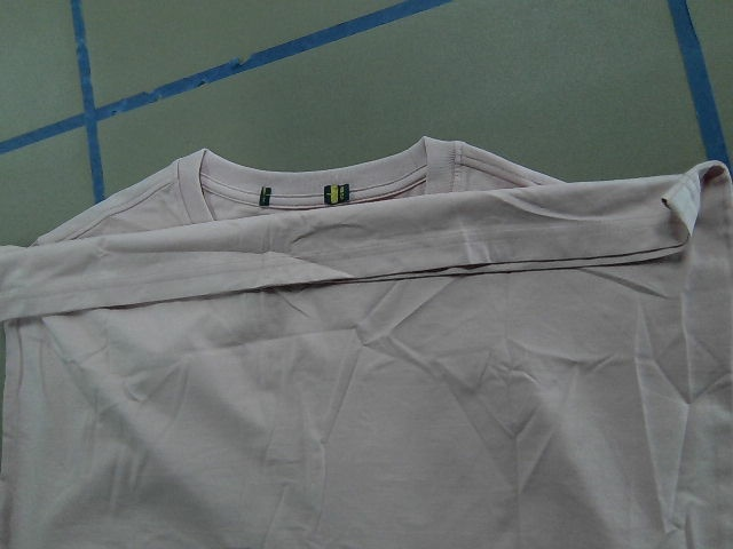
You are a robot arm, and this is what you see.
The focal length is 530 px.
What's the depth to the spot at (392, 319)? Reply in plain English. 12.6 inches or so.
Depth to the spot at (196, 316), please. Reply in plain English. That's 13.9 inches.
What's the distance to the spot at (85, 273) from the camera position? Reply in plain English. The camera is 15.0 inches from the spot at (85, 273).
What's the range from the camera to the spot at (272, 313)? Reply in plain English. Close to 13.4 inches.
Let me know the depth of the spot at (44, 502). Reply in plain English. The depth is 14.7 inches.
